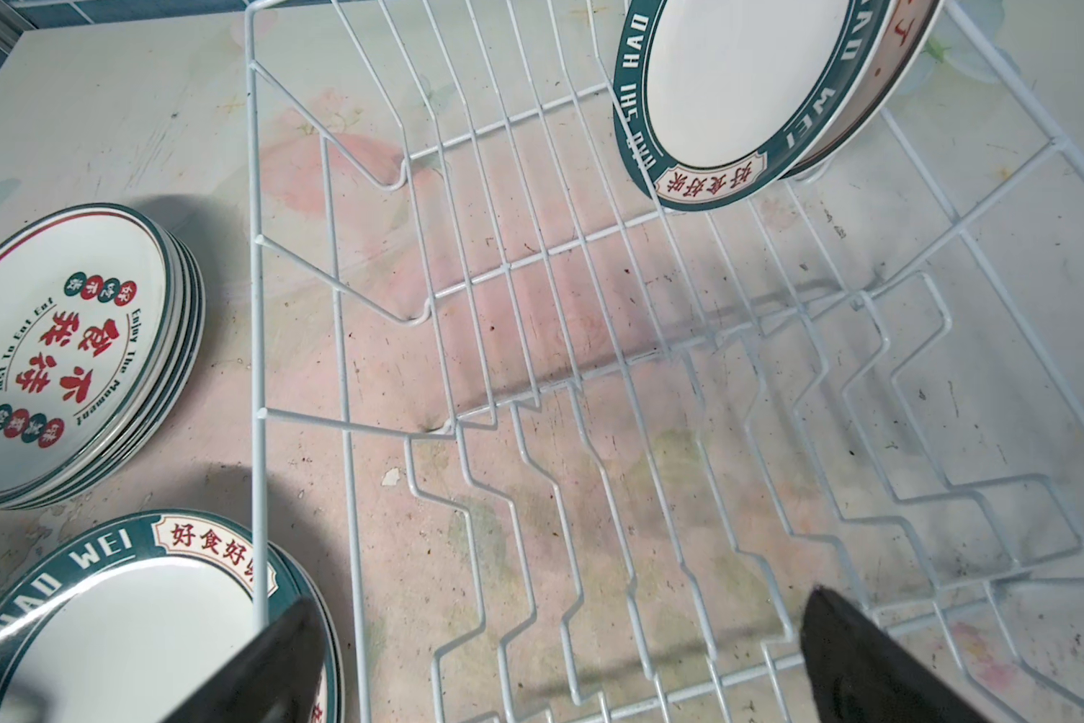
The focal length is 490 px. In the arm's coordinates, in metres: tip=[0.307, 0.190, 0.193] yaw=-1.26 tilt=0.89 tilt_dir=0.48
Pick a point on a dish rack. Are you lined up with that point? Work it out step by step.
Dish rack: at (758, 325)
Going straight down, the gripper lands at: (619, 584)
Gap right in the picture ≈ 0.087 m
Gap up in the picture ≈ 0.126 m
Picture right, in the arm's axes = (cos(yaw), sin(yaw)) = (cos(-1.26), sin(-1.26)) = (0.306, -0.952)
Picture up, in the arm's axes = (-sin(yaw), cos(yaw)) = (0.952, 0.306)
Move = gap right * picture right + gap up * picture up = 0.087 * (0.306, -0.952) + 0.126 * (0.952, 0.306) = (0.147, -0.044) m
Target = tip + move = (0.307, 0.190) + (0.147, -0.044) = (0.454, 0.146) m
Distance to move = sqrt(0.147^2 + (-0.044)^2) = 0.153 m
Lined up (within 0.02 m)? 0.153 >= 0.02, so no
